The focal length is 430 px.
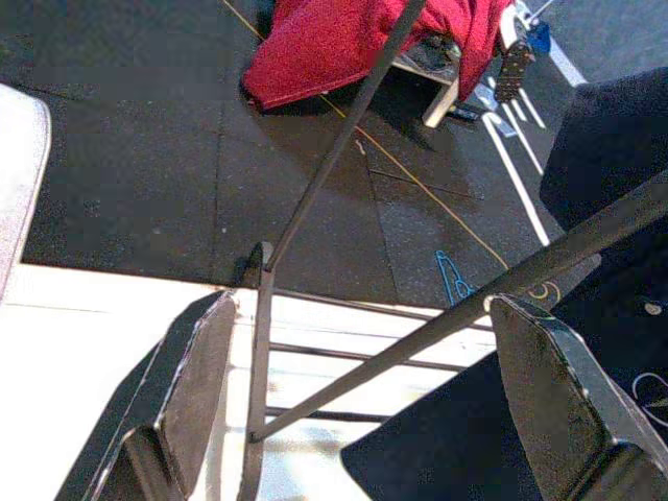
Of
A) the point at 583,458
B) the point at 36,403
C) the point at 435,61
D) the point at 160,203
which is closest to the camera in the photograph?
the point at 583,458

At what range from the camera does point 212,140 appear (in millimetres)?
1086

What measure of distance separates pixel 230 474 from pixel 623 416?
740mm

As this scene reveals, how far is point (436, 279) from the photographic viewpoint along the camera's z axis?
3.731 ft

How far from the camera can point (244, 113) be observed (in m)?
1.200

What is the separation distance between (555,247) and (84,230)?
825mm

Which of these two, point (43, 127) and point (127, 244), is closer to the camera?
point (43, 127)

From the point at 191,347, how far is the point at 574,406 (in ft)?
0.231

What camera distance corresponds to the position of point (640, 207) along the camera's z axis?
8.38 inches

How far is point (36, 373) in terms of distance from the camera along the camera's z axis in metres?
0.650

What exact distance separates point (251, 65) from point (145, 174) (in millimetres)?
512

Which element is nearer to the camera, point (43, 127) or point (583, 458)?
point (583, 458)

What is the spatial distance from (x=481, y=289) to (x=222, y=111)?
1.032m

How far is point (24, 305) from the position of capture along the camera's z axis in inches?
27.32

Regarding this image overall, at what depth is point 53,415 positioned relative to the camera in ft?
2.063

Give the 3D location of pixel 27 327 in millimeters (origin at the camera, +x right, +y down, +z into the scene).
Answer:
(-495, 123, 678)

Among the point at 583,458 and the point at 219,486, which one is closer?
the point at 583,458

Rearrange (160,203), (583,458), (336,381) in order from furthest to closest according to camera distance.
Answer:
(160,203) > (336,381) > (583,458)

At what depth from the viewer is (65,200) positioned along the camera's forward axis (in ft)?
2.695

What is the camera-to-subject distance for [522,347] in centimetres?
9.6

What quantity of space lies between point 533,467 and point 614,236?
18.8cm

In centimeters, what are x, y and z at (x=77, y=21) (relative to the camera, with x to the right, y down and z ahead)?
(-67.5, -60.0, 110.3)

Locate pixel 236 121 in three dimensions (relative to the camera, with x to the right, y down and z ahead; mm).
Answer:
(-274, -355, 1165)
